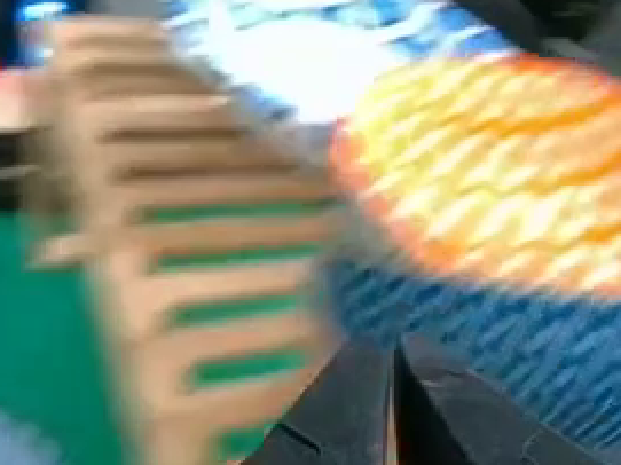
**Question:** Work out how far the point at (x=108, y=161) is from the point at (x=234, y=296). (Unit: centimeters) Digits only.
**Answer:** 8.8

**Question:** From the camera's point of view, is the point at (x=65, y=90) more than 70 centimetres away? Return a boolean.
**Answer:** False

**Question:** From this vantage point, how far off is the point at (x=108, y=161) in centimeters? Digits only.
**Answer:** 31.8

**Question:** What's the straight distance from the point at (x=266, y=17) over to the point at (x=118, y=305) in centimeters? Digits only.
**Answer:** 21.7

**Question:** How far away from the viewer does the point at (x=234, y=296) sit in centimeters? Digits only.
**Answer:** 27.8

